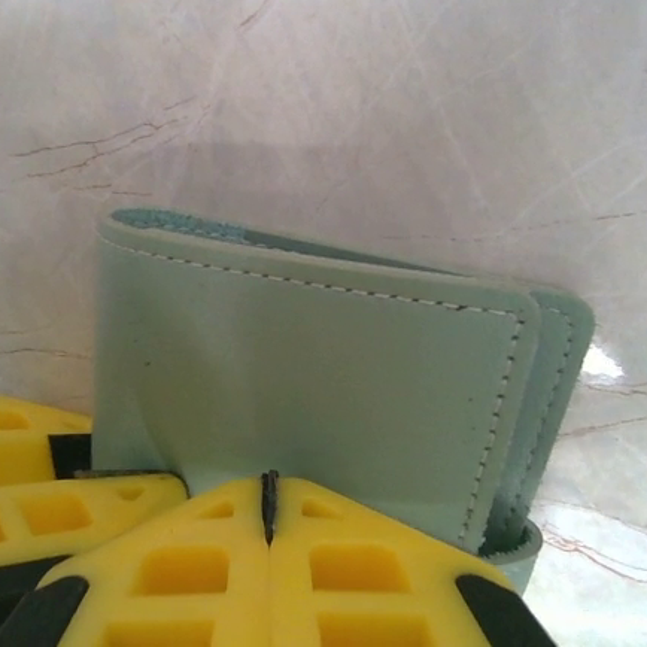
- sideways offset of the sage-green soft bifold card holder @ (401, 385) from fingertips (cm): 1.9 to the right
